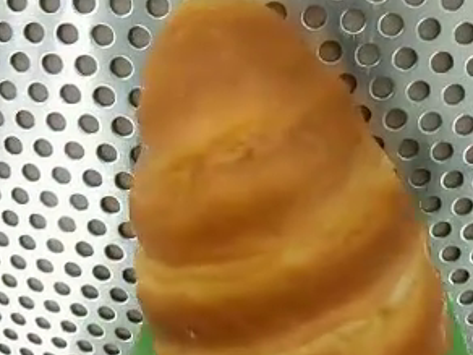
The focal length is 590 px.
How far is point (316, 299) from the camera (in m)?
0.093
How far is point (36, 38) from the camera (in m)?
0.121
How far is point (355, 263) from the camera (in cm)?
9.5
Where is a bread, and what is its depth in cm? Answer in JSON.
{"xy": [289, 284], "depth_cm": 9.2}
